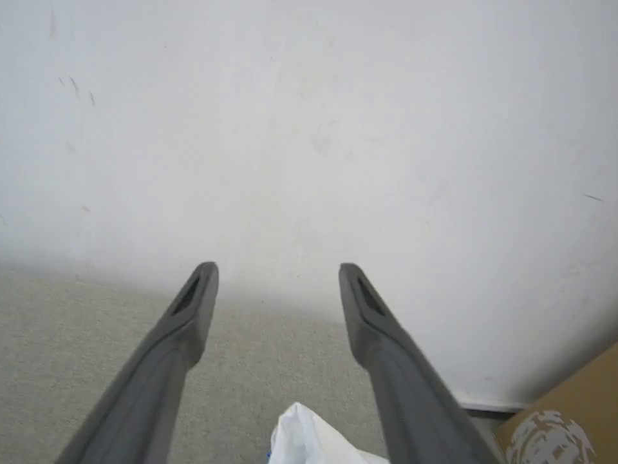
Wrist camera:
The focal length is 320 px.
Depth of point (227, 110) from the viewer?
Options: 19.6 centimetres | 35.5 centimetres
35.5 centimetres
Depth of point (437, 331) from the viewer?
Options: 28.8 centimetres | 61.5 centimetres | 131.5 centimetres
61.5 centimetres
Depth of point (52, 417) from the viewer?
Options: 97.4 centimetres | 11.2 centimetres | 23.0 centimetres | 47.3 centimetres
23.0 centimetres
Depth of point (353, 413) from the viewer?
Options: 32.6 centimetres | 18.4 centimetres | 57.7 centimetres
32.6 centimetres
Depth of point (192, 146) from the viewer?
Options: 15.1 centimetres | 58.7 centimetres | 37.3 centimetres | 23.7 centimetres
37.3 centimetres
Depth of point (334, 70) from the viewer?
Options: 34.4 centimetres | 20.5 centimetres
34.4 centimetres
